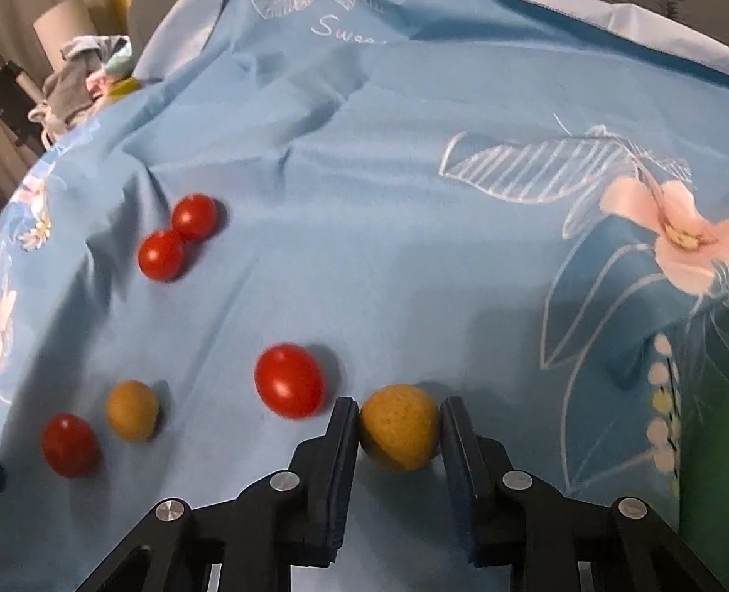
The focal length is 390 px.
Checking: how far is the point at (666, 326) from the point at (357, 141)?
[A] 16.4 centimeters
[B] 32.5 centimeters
A
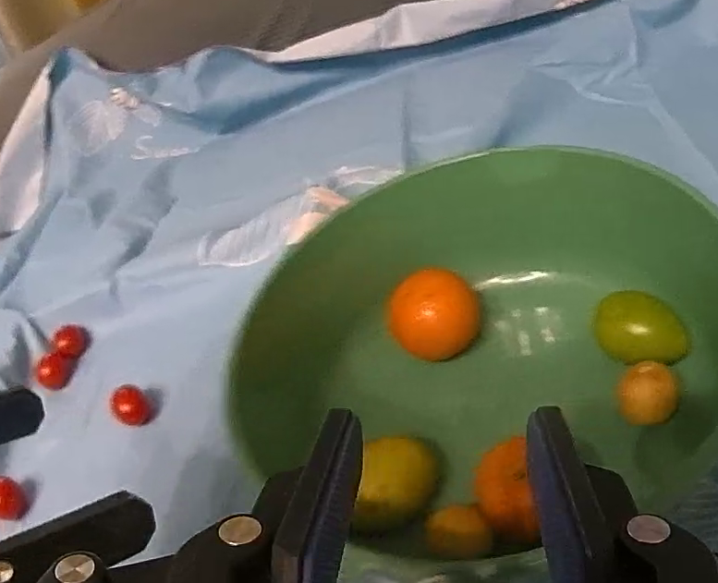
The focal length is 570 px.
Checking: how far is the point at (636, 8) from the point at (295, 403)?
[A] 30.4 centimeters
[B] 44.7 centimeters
B
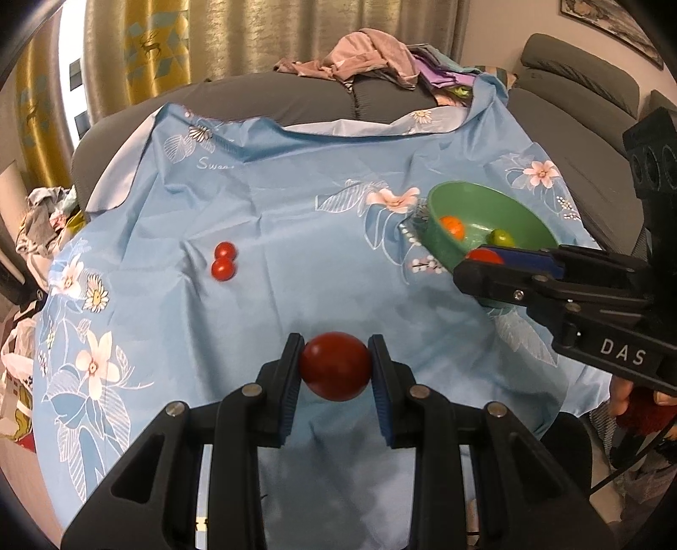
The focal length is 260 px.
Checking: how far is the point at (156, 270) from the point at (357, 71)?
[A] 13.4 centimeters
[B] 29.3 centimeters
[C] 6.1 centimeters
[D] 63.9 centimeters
D
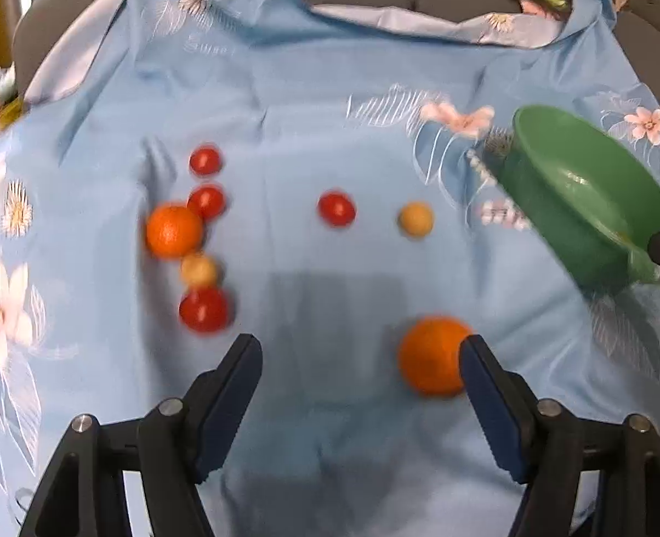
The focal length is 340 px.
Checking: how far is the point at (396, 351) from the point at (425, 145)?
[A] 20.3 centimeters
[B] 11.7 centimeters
A
